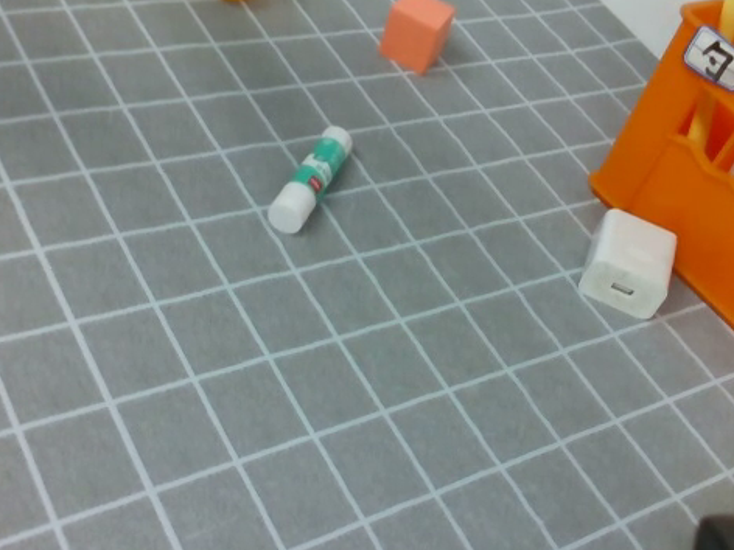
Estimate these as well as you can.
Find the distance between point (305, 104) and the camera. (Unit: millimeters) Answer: 592 mm.
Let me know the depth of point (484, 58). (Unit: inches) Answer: 26.6 in.
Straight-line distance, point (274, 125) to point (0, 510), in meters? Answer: 0.280 m.
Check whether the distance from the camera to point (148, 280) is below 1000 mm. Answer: Yes.
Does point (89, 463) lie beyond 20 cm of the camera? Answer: Yes.
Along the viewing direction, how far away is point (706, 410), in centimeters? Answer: 51.0 cm.
